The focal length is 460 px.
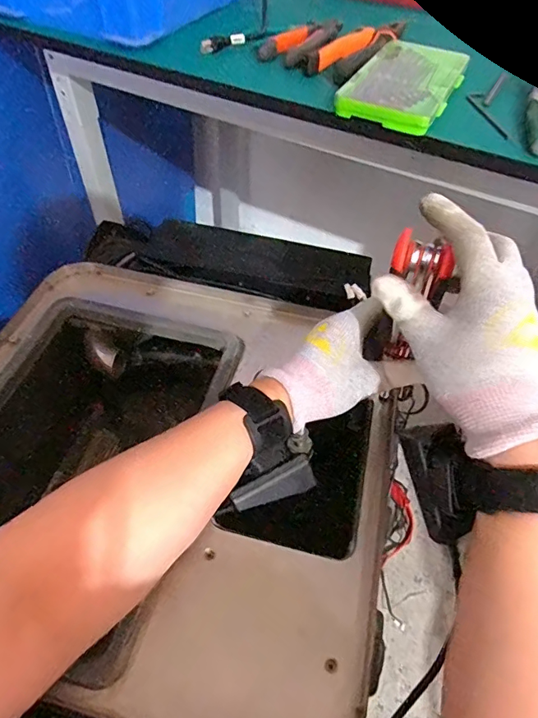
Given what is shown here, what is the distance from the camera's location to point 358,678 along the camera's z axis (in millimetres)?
293

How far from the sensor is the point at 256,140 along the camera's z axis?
4.111ft

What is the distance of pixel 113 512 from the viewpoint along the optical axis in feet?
0.925

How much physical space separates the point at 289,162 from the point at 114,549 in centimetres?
123.7

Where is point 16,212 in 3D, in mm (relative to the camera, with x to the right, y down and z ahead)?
(-432, -252, 792)

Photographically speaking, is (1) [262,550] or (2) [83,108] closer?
(1) [262,550]

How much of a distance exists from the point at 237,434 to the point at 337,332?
0.112 metres

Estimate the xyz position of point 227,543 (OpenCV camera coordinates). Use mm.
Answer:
(-31, 137, 342)

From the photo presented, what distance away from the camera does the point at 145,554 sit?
28.7cm

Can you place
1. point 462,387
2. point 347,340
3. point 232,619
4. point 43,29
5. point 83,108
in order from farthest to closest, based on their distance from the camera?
point 83,108 → point 43,29 → point 347,340 → point 232,619 → point 462,387

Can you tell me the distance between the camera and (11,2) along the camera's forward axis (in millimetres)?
593

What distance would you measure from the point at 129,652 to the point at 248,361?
0.260m

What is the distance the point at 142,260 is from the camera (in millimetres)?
571

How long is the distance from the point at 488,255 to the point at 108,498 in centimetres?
27.0

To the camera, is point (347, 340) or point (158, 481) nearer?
point (158, 481)

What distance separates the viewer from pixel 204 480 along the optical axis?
31.1cm

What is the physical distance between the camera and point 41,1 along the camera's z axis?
1.889 ft

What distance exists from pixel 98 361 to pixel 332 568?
0.303 metres

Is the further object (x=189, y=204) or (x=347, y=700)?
(x=189, y=204)

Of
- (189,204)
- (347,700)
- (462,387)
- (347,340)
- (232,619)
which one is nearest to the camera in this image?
(462,387)

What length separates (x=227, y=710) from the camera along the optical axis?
28.3cm

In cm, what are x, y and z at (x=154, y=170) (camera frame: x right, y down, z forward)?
(-30.3, -50.1, 122.4)

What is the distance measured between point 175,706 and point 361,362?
0.845ft
